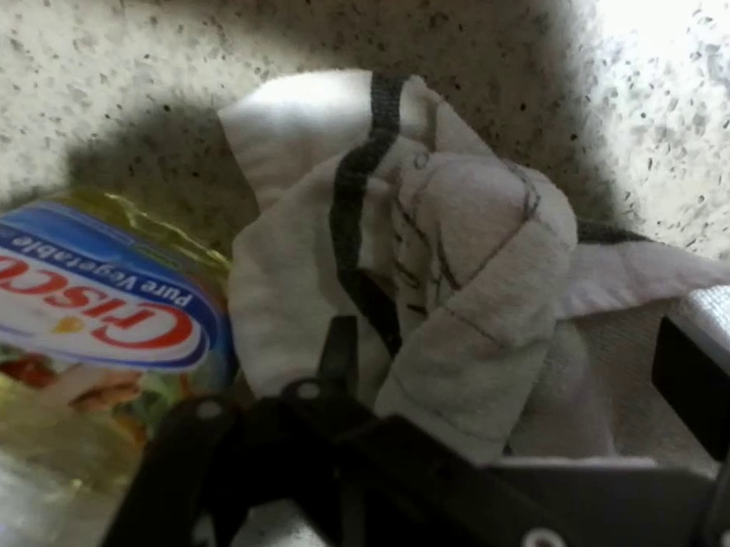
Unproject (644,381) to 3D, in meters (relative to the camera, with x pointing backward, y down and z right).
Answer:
(-0.170, 0.034, 0.088)

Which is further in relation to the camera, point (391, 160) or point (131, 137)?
point (131, 137)

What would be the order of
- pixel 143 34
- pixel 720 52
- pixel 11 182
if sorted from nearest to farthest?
pixel 720 52
pixel 143 34
pixel 11 182

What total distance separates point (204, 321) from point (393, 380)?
70 millimetres

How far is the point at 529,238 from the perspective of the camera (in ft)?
0.511

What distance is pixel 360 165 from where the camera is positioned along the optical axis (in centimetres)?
19.9

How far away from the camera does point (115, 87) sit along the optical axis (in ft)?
0.740

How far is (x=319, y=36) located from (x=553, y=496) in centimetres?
18.0

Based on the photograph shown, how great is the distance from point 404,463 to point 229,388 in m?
0.144

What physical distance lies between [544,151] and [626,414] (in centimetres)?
10.2

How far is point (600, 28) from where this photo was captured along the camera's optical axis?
19.6cm

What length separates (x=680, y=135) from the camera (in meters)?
0.205

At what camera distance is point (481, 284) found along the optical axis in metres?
0.158

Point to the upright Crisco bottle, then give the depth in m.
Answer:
(61, 304), 0.165 m

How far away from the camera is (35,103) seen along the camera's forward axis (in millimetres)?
232

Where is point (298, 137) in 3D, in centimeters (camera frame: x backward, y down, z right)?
(-21.1, -5.1, -2.5)

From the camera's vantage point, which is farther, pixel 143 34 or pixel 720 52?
pixel 143 34

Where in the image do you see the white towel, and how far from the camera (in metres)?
(458, 250), 0.165 metres

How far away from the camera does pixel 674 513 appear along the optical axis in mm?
82
